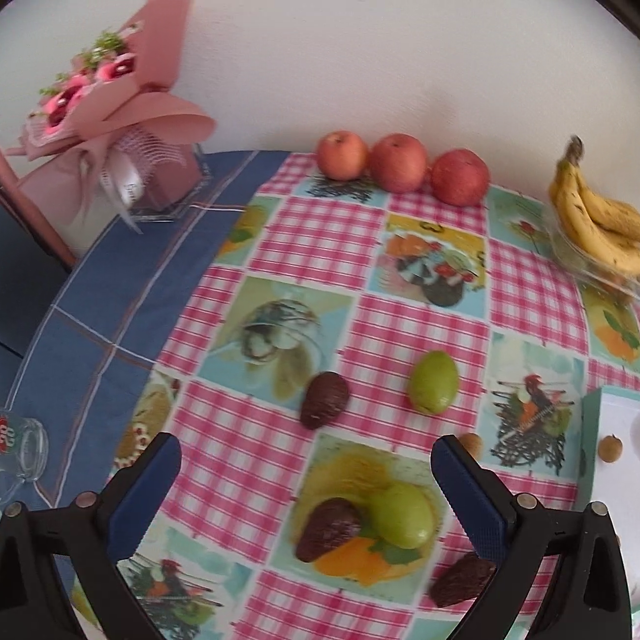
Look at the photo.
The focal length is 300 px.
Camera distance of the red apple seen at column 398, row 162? 28.8 cm.
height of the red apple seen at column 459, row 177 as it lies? 5.9 cm.
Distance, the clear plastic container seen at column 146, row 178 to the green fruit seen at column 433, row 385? 34.7 cm.
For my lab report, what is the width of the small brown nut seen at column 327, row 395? 3.0 cm.
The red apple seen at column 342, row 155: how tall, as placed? 5.5 cm.
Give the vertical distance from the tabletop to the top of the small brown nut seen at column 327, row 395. 2.8 cm.
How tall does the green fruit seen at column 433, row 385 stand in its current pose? 3.1 cm.
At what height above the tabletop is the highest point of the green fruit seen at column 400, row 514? 3.4 cm.
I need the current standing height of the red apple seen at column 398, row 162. 6.1 cm.
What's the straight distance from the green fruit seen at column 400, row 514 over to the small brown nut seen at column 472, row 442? 7.4 cm.
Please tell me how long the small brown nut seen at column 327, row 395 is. 4.2 cm.
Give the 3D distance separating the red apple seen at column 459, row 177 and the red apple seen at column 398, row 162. 7.3 cm.
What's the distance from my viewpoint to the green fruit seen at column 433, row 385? 19.5 cm.
